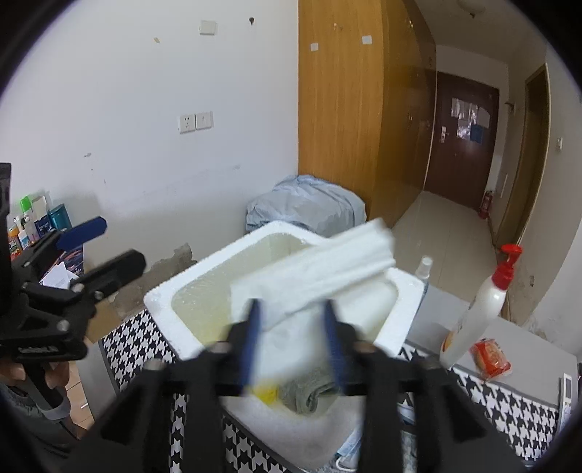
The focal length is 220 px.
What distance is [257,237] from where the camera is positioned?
0.768 feet

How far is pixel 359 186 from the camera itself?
1.305 metres

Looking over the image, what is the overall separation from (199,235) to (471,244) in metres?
2.558

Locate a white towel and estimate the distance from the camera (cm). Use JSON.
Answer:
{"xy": [327, 273], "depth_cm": 11.7}

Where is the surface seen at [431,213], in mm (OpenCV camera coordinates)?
(1771, -430, 2402)

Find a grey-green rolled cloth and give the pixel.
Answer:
(309, 391)

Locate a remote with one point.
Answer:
[565, 396]

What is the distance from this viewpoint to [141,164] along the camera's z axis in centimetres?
75.8

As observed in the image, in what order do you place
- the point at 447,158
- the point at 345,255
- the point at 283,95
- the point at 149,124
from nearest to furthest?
the point at 345,255
the point at 149,124
the point at 283,95
the point at 447,158

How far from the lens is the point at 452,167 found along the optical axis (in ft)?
8.542

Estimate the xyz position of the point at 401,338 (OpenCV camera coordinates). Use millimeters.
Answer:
(74, 61, 128)

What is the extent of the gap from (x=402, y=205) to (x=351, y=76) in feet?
5.008

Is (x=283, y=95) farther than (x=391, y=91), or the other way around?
(x=283, y=95)

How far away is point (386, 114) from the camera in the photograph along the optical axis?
103.0cm

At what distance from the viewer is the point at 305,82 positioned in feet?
3.821

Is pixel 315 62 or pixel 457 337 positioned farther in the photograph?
pixel 315 62

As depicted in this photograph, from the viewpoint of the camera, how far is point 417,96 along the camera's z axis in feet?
4.797

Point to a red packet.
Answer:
[491, 356]

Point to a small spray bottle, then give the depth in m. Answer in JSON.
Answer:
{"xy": [423, 267], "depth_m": 0.253}

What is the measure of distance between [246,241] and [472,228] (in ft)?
9.956

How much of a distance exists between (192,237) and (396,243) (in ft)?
5.409

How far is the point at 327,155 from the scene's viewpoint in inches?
53.30
